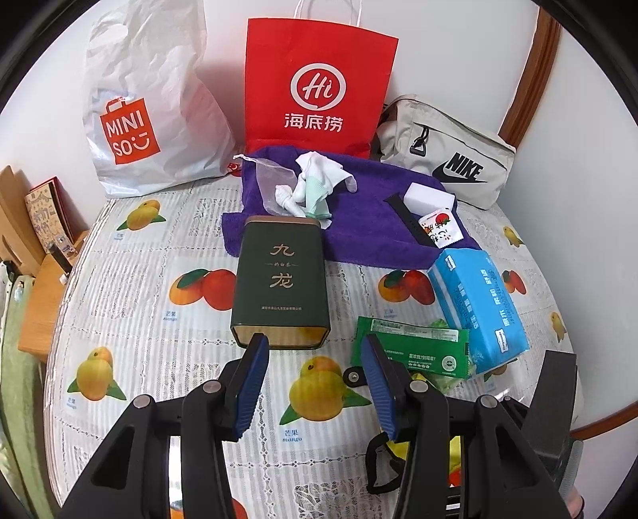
Operator: Camera distance of the blue tissue pack at [479, 308]? Answer in cm. Number only.
Robot: 22.5
Operator: What's the camera-distance offset of the Nike pouch at [446, 155] beyond the red paper bag at [319, 80]? Answer in cm. Number only.
Robot: 10.2
Operator: Report the depth value at the small sachet at [440, 230]. Answer in cm. Number only.
Robot: 32.5
Operator: How far from the camera would you say the white sponge at [429, 197] is? Answer in cm. Number only.
Robot: 35.2
Operator: Camera-to-Miniso bag at [148, 104] range? Answer in cm. Number only.
Robot: 19.0
Operator: Estimate the distance from the camera to the green wipes packet at [415, 351]. Answer in cm. Number only.
Robot: 22.6
Operator: What distance separates the purple towel at [359, 223] from the camera? Answer in cm. Number only.
Robot: 34.1
Operator: Give the depth of the surface at [233, 208] relative to the camera. Answer in cm. Number only.
Robot: 33.0
